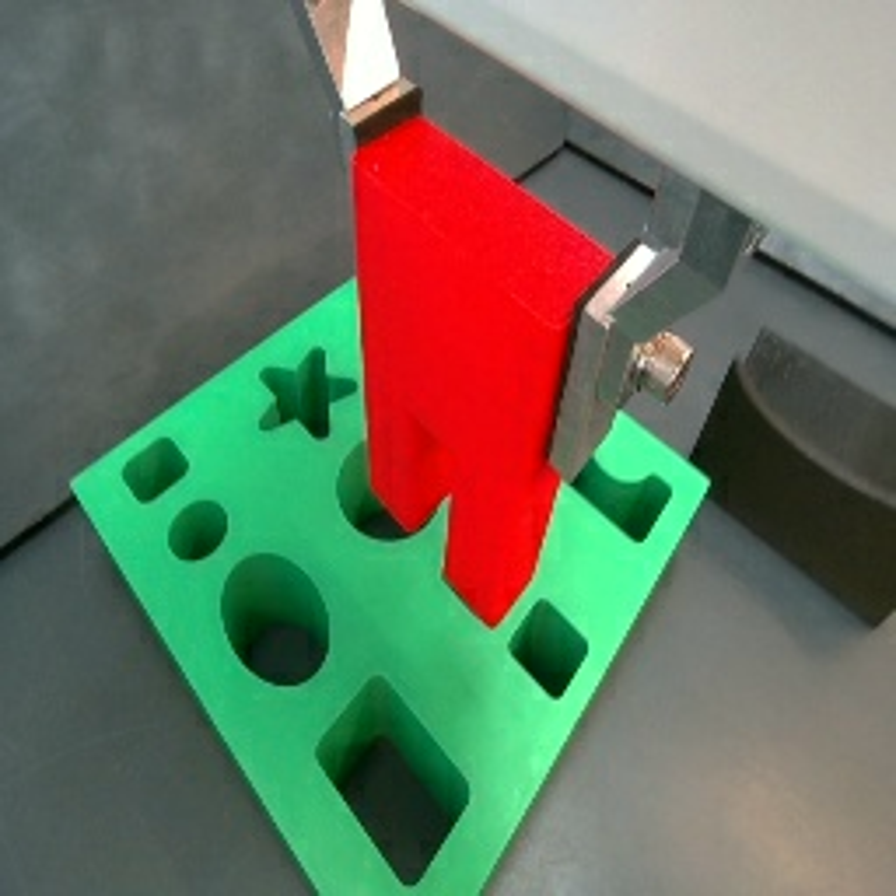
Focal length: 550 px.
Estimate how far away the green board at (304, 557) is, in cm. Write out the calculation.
Real span ~ 24.4 cm
Edges: (113, 449), (579, 713)
Span in the image = sqrt((579 - 113)**2 + (713 - 449)**2) = 536 px
Depth = focal length * real span / span in the image = 550 * 24.4 / 536 = 25.0 cm
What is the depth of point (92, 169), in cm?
32.4
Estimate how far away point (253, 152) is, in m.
0.381
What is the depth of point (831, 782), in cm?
26.2
